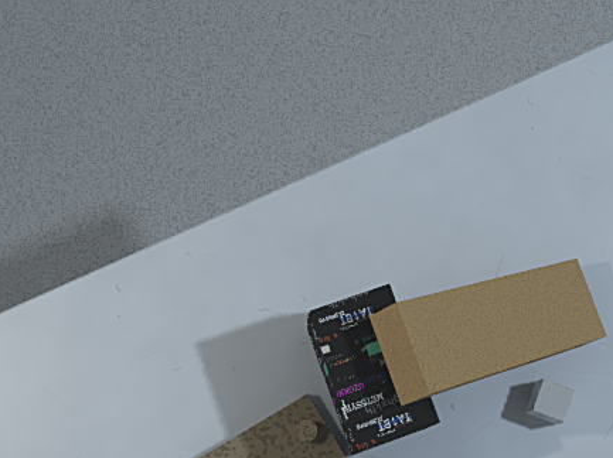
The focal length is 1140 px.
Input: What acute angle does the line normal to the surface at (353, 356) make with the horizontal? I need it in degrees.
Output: 90 deg
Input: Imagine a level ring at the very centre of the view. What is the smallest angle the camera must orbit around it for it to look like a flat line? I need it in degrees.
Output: 77 deg
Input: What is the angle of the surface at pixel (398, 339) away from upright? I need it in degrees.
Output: 35 deg
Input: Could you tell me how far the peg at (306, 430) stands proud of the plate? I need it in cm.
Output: 1.2 cm
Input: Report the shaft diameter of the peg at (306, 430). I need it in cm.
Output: 1.8 cm
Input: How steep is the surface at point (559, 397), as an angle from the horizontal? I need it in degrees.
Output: 0 deg
